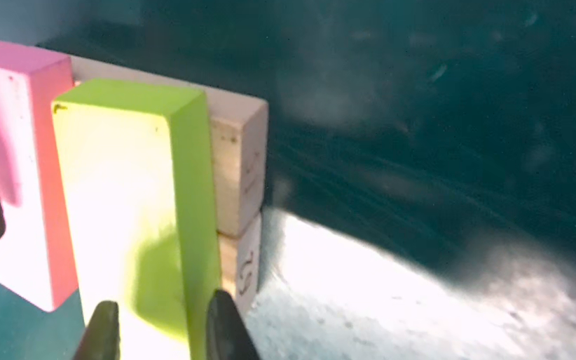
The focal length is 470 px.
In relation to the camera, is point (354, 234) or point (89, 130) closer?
point (89, 130)

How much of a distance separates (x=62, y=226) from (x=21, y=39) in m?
0.056

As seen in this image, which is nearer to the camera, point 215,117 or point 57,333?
point 215,117

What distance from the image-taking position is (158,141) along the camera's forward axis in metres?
0.082

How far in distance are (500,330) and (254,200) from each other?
48mm

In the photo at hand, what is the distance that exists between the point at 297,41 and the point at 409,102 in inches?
0.89

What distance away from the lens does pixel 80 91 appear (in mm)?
90

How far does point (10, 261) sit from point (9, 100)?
0.141 ft

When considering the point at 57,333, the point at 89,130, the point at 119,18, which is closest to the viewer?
the point at 89,130

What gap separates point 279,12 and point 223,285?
0.185 feet

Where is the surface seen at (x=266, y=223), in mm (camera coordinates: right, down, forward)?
(-6, 9, 119)

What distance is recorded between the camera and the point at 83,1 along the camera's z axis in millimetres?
110

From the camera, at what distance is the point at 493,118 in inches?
3.65

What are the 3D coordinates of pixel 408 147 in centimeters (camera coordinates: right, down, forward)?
(2.1, -0.7, 10.0)

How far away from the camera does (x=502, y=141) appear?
0.309ft

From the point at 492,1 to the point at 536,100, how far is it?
1.6 cm

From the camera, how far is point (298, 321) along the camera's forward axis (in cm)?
12.8

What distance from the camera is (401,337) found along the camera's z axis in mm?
119

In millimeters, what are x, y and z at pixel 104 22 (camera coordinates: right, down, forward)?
(-46, -37, 110)

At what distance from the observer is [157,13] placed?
10.4 cm

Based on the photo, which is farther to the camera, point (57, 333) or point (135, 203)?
point (57, 333)

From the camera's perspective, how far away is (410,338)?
0.118m

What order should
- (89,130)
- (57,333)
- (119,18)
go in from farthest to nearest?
(57,333) > (119,18) > (89,130)
